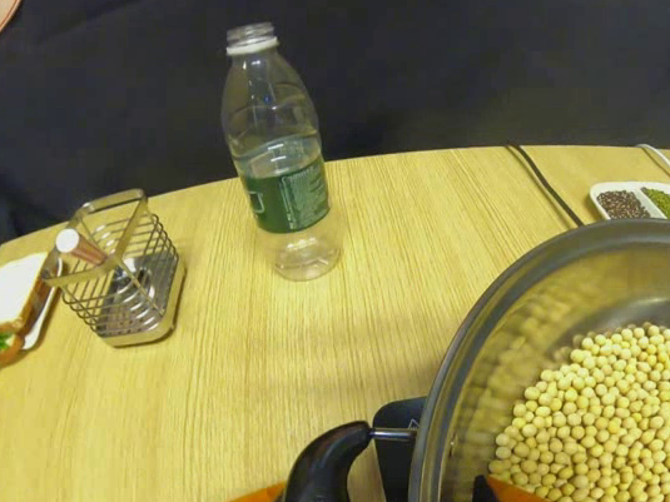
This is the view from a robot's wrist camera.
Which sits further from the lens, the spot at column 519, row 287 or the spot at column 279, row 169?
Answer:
The spot at column 279, row 169.
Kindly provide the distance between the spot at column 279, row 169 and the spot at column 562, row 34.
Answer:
455 millimeters.
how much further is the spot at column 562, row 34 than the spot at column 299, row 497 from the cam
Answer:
297 millimeters.
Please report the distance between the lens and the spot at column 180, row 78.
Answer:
496 millimeters.
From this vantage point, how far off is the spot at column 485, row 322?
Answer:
144 millimeters.
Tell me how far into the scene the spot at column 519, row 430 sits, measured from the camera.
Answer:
164 millimeters.
